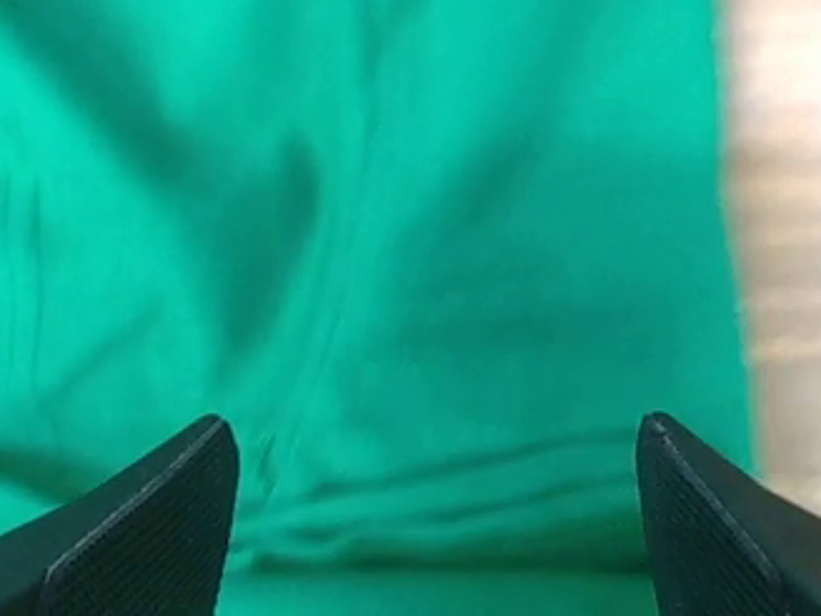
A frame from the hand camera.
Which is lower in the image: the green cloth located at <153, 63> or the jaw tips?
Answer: In the image, the jaw tips appear lower than the green cloth located at <153, 63>.
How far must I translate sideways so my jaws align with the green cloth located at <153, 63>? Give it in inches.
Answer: From here, 2.3in left.
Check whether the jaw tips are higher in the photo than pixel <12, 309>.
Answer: No.
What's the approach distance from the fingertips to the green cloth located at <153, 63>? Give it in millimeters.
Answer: Roughly 86mm ahead of the tips.
